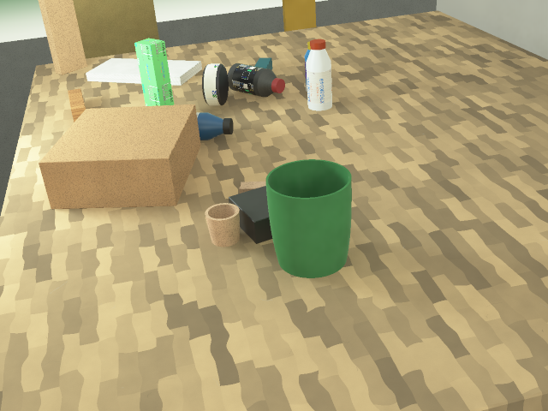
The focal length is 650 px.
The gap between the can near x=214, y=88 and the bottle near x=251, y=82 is 1.5 centimeters.
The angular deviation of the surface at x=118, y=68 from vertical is 90 degrees.
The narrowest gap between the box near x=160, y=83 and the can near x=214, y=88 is 7.6 centimeters.
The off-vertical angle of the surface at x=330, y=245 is 4 degrees.
